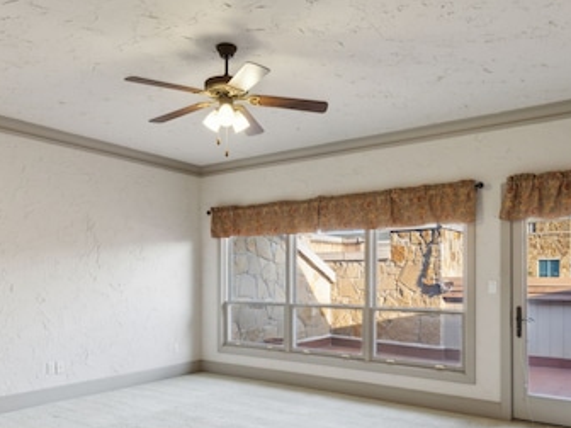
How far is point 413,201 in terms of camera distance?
5111 millimetres

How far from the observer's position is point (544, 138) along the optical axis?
4529 mm

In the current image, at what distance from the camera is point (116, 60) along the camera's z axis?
3.64 metres

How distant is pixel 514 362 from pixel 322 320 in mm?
2142

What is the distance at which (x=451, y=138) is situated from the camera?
5.03 m

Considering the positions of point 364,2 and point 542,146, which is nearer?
point 364,2

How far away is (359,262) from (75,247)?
2.95 meters

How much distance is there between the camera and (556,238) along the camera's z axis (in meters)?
4.42

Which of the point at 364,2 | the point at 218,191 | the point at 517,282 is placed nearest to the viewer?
the point at 364,2

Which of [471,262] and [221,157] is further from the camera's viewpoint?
[221,157]

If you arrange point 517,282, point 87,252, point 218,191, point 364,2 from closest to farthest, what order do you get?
point 364,2
point 517,282
point 87,252
point 218,191

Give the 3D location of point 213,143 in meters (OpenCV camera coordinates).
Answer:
(-0.76, -0.73, 5.72)

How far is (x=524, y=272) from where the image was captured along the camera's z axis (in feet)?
14.8

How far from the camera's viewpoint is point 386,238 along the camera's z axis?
550cm

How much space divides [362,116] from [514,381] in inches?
105

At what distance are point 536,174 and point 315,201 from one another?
220 cm

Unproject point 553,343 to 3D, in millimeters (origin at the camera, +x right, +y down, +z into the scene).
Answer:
(2245, 1096, 4348)

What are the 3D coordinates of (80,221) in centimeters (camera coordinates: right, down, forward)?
(-209, 9, 547)

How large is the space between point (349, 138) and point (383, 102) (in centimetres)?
112

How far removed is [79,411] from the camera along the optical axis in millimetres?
4686

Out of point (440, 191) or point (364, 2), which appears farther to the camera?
point (440, 191)

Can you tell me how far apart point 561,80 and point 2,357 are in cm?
513

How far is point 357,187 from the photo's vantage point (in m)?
5.59
